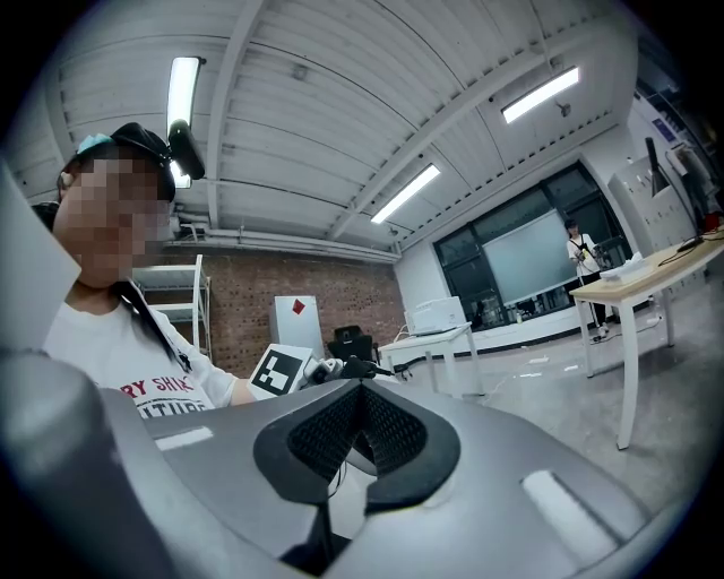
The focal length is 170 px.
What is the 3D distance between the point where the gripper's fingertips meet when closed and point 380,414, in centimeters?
3.3

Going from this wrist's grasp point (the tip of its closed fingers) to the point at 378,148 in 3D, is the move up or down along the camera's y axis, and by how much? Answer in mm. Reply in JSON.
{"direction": "up", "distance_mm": 1835}

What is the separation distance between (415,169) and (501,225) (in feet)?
7.145

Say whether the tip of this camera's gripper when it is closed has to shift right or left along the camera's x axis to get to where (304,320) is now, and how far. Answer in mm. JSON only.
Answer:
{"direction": "left", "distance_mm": 683}

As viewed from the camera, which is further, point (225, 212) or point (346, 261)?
point (346, 261)

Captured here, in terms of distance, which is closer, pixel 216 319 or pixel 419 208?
pixel 216 319

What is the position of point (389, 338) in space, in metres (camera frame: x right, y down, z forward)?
(0.588, 0.997, 3.603)

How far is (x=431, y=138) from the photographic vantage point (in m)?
1.497

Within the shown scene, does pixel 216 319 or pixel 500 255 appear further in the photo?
pixel 500 255

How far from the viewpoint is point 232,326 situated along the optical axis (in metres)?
2.022

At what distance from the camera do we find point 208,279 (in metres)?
1.954

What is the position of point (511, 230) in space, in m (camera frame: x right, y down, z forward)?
(2.924, -1.228, 2.610)

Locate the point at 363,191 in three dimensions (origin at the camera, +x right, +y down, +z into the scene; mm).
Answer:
(17, -1510, 2335)

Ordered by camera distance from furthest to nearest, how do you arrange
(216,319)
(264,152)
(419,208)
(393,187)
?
(419,208)
(393,187)
(216,319)
(264,152)

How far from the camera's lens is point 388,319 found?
377.4 centimetres

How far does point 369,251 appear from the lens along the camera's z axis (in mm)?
3684

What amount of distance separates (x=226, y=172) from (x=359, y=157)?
5.395 feet

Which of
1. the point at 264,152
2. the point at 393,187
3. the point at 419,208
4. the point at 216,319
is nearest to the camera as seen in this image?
the point at 264,152

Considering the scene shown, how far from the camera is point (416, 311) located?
4.849 ft

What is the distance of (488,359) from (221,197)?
470.6 cm

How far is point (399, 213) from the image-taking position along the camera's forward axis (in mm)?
3040

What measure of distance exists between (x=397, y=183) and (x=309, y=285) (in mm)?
2219

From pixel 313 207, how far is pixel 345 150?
40.00 inches

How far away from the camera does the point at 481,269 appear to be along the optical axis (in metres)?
3.154

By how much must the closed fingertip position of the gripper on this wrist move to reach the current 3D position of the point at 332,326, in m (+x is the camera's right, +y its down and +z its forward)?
(-0.526, 0.535, 2.822)

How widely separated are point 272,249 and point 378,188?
1.922 meters

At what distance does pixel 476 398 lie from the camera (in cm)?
136.0
